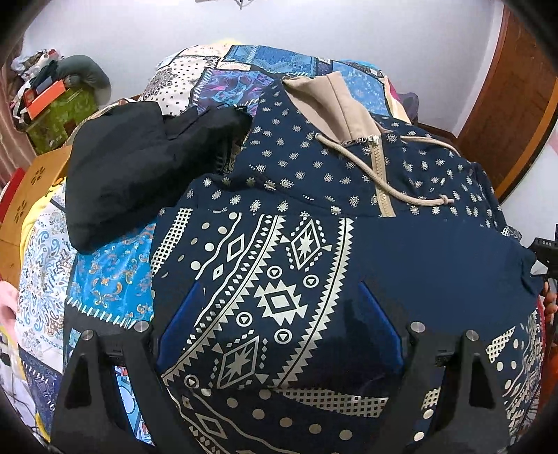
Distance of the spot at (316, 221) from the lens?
approx. 19 cm

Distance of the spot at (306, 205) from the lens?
approx. 20 cm

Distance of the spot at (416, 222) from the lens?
approx. 18 cm

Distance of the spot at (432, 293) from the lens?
approx. 12 cm

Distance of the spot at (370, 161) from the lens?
approx. 20 cm

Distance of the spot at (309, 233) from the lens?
approx. 19 cm

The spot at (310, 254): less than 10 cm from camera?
nope

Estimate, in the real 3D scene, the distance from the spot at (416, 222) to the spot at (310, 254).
approx. 11 cm

